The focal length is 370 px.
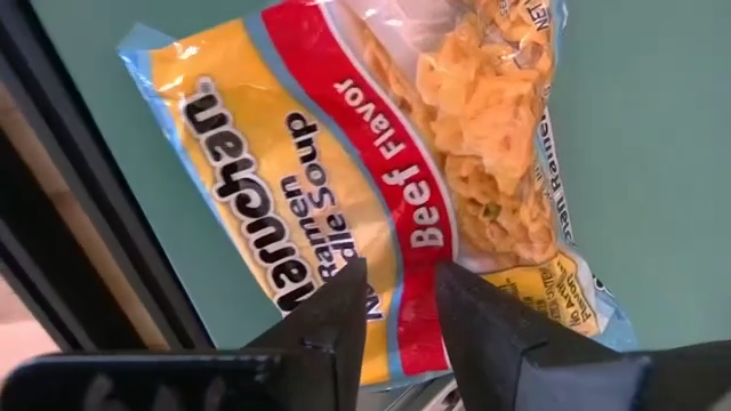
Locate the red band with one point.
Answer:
(402, 233)

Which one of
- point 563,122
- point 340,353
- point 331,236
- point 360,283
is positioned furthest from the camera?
point 563,122

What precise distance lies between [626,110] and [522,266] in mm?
71

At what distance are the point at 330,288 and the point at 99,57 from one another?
5.14 inches

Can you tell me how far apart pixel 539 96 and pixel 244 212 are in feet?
0.29

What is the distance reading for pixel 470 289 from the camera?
0.08 metres

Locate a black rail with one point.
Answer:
[69,239]

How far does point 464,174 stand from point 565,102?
2.34 inches

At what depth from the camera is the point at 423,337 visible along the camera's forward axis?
0.11m

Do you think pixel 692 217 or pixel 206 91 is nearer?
pixel 206 91

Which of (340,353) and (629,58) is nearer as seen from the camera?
(340,353)

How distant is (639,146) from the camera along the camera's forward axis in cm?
13.3

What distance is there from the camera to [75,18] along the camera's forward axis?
0.13 m

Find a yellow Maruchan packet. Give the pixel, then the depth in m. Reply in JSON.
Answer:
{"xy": [342, 148], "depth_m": 0.100}

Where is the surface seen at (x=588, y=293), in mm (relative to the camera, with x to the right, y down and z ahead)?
(69, 26, 115)

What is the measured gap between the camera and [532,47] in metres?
0.10

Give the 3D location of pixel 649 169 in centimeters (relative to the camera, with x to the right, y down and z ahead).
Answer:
(10.5, -1.5, 13.7)

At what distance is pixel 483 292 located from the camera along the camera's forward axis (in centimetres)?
8.0

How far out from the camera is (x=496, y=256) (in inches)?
4.26

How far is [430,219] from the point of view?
0.10m
